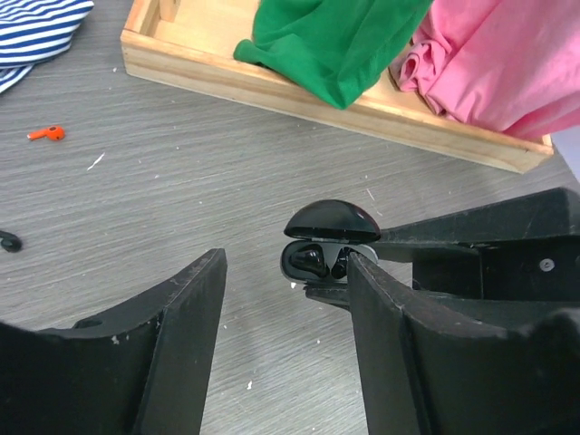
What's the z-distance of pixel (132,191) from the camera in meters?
Approximately 0.361 m.
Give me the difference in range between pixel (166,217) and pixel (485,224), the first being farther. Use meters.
Approximately 0.195 m.
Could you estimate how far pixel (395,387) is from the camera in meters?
Approximately 0.084 m.
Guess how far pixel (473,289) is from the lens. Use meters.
Approximately 0.188 m.
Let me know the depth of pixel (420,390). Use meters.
Approximately 0.069 m.
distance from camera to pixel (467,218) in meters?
Approximately 0.169 m.
